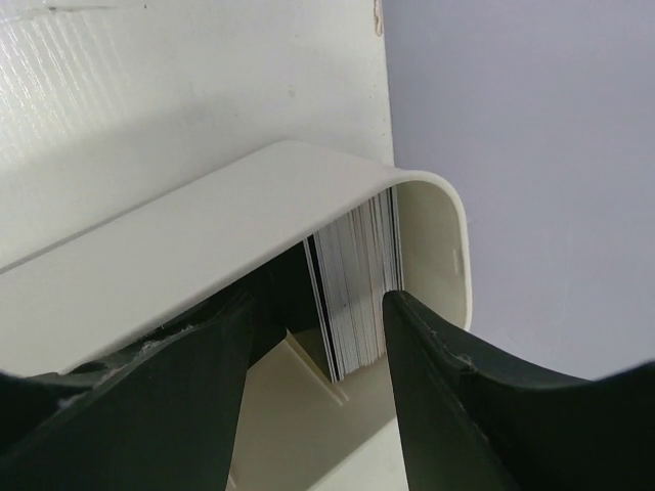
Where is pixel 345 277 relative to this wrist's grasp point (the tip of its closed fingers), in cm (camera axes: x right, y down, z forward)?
(1.0, -0.5, 0.3)

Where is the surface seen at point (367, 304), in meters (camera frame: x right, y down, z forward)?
(0.017, 0.025, 0.164)

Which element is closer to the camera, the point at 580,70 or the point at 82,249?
the point at 82,249

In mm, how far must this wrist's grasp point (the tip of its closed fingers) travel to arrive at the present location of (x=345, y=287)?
12

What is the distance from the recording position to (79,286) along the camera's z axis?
0.115 m

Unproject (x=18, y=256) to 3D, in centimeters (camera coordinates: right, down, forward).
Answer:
(-10.9, 0.5, 14.1)

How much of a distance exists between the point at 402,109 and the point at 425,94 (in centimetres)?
1.5

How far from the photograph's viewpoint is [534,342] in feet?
0.785

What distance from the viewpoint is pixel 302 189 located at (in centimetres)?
13.1

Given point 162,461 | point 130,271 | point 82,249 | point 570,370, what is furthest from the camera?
point 570,370

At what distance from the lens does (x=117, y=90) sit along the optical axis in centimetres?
14.1

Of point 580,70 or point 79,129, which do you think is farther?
point 580,70

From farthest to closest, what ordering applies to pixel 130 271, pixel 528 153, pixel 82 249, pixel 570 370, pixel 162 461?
pixel 570 370 > pixel 528 153 > pixel 82 249 > pixel 130 271 > pixel 162 461

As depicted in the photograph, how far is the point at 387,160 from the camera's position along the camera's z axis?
21.9 centimetres

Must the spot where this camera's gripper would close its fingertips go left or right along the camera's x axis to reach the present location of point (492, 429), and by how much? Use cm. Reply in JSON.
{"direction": "right", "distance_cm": 2.6}

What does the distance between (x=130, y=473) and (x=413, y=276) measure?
0.449 ft

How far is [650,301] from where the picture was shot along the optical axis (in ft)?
0.572

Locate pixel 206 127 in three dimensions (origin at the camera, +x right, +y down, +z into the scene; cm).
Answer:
(-4.8, -4.7, 16.2)

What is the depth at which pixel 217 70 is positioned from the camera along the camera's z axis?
0.157 meters

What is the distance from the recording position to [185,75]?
15.1 cm

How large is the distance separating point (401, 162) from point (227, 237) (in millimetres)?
150

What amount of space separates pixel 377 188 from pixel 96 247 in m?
0.095

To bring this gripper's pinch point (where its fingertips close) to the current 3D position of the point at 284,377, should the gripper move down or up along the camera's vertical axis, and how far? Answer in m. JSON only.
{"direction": "down", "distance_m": 0.045}

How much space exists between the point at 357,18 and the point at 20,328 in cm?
17.5

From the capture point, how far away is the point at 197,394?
8.2 cm

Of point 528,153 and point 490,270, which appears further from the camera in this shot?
point 490,270
